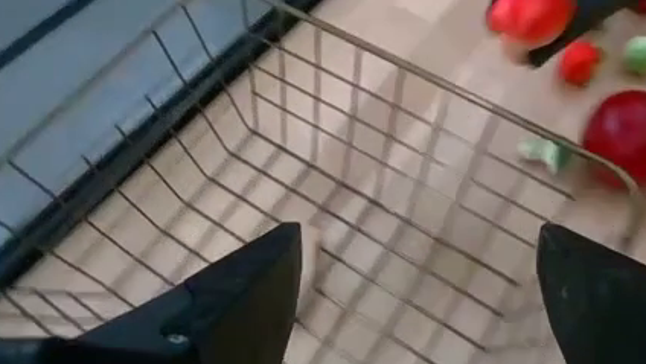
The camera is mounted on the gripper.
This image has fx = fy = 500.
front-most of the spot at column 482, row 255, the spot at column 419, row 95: The spot at column 482, row 255
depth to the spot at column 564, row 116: 38.7 centimeters
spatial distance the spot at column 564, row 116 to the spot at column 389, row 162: 15.2 centimeters
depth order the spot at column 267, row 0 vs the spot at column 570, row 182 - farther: The spot at column 570, row 182
